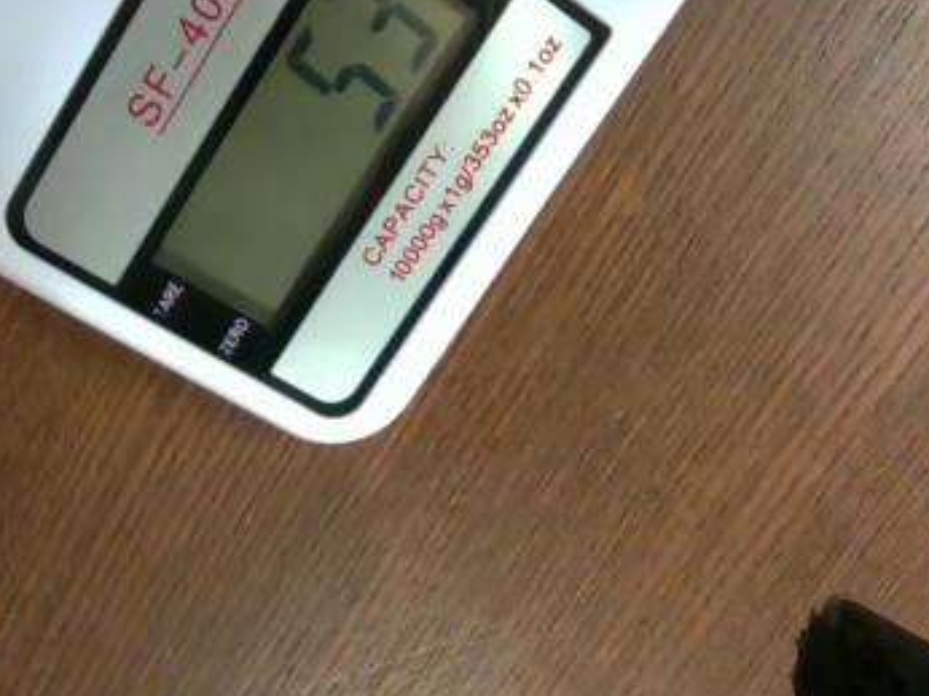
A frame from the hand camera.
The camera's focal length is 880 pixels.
Q1. Find the gripper displacement, left-right and up-down in the camera view, that aligns it with the display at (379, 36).
(A) left 0.3 cm; down 5.7 cm
(B) left 0.3 cm; up 5.7 cm
A1. B

Q2. With 10 cm more along my pointing direction, would I still be short of the scale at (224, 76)?
(A) Yes
(B) No
A2. B

Q3. What distance along the pointing axis separates the jaws from the display?
(A) 2.4 cm
(B) 1.1 cm
(C) 5.1 cm
(D) 10.8 cm
A3. C

Q4. Compared with the jaws, is the scale on the left or the right?
(A) right
(B) left
A4. B

